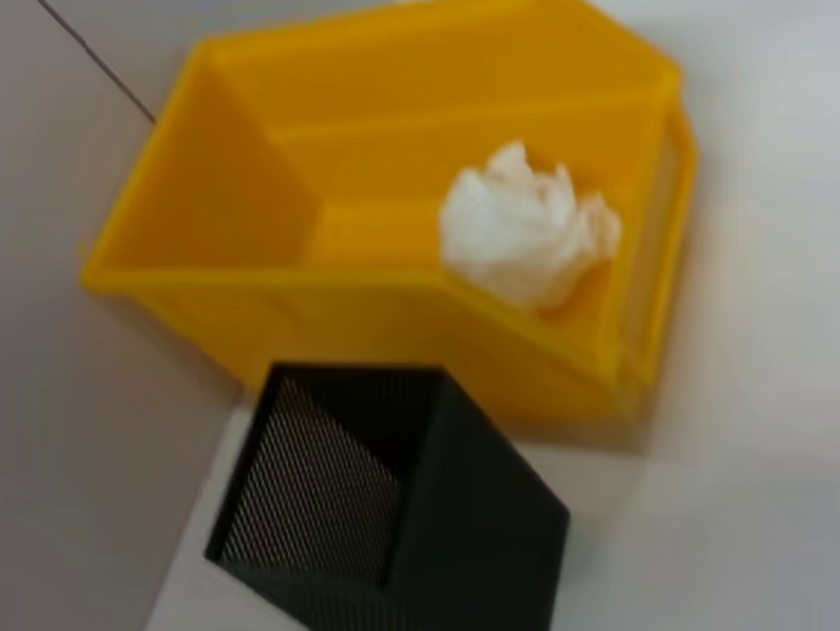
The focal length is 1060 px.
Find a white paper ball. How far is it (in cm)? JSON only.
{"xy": [530, 233], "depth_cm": 43.6}
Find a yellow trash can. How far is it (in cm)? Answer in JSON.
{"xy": [210, 194], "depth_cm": 50.9}
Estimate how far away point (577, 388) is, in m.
0.38
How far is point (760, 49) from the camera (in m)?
0.49
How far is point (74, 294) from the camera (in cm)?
45.7
